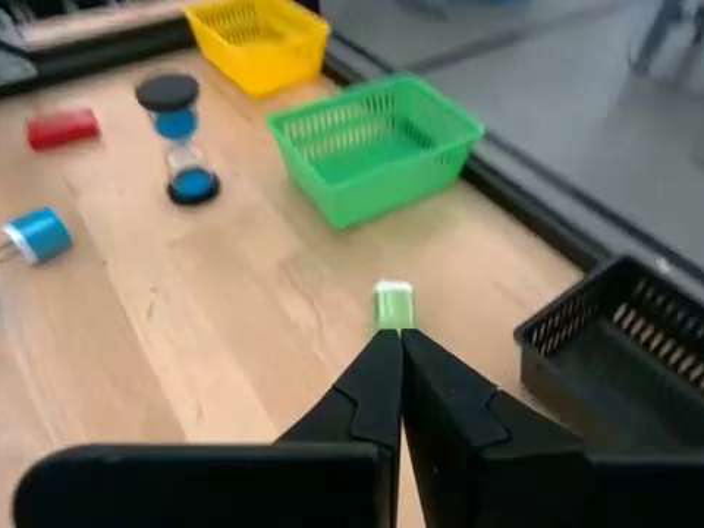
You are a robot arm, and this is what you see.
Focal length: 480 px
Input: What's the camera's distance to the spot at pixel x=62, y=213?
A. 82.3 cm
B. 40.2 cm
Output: B
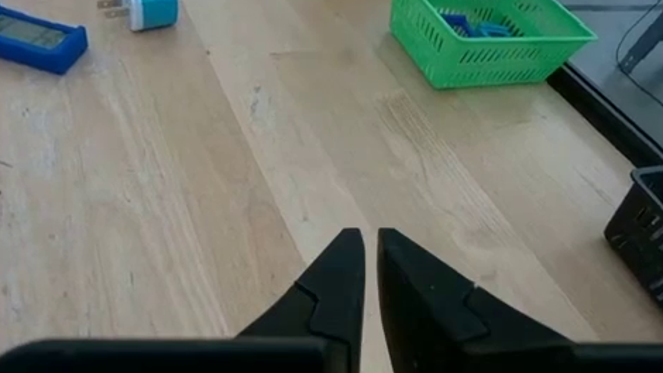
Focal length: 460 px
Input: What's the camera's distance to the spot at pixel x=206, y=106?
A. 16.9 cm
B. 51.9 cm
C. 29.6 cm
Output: C
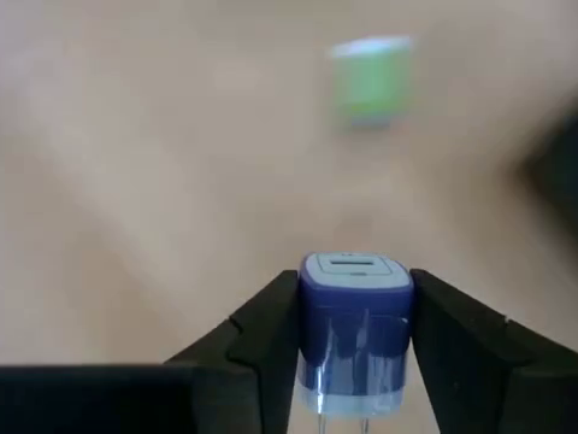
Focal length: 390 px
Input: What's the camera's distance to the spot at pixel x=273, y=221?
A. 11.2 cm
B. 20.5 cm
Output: B
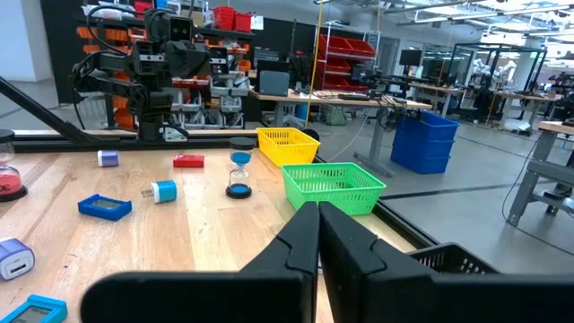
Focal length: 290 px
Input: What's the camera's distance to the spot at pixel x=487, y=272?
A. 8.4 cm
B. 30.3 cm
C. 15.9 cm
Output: B
